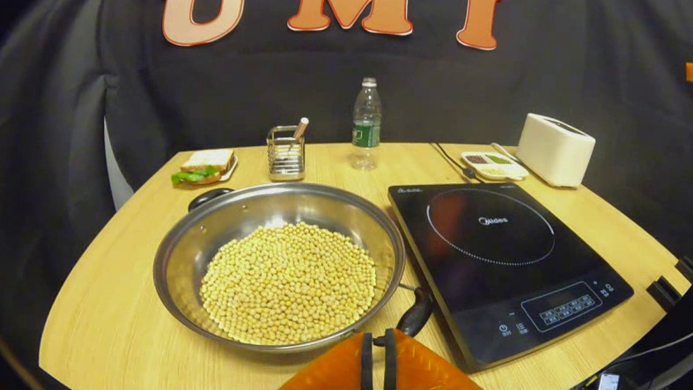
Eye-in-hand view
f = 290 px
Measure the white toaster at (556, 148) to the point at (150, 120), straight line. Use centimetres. 122.2 centimetres
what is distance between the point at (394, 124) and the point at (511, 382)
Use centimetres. 83.3 centimetres
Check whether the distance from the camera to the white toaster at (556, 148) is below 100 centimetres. yes
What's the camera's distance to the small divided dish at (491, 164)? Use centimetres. 65.8 centimetres
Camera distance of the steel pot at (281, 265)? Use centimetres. 34.9 centimetres
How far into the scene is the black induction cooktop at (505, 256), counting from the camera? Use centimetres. 31.1 centimetres
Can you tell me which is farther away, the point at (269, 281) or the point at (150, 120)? the point at (150, 120)
